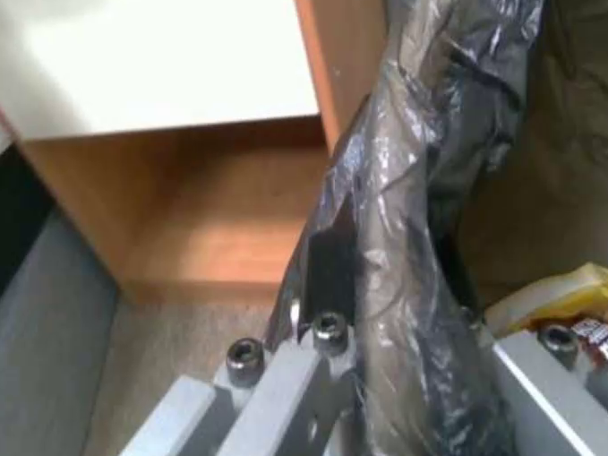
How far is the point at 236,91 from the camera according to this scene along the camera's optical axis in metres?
0.424

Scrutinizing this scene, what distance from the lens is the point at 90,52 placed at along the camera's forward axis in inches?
16.71

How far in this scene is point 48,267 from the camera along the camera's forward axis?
58.5 cm

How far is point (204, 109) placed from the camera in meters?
0.449

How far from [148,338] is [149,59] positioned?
0.400 meters

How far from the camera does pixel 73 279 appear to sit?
0.637 metres

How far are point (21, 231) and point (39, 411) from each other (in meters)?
0.163

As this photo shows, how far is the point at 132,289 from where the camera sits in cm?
72.3

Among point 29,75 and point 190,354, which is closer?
point 29,75

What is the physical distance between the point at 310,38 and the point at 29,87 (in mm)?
309

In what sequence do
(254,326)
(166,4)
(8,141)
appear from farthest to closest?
(254,326), (8,141), (166,4)

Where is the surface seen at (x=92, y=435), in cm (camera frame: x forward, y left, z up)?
(65.7, 30.3, -22.4)

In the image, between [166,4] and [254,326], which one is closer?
[166,4]

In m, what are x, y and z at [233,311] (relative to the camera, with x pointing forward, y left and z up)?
(0.699, 0.109, -0.097)

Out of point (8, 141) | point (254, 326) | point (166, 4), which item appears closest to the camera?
point (166, 4)

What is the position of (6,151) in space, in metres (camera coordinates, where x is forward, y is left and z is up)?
(0.517, 0.338, 0.066)

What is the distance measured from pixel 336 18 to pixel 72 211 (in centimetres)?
41.9

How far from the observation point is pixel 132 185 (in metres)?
0.707

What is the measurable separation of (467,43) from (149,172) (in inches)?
27.06

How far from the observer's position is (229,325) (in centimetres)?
68.8

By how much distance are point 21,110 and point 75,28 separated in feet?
0.464

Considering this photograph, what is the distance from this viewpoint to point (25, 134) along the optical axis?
52.9cm

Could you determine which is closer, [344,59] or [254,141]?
[344,59]
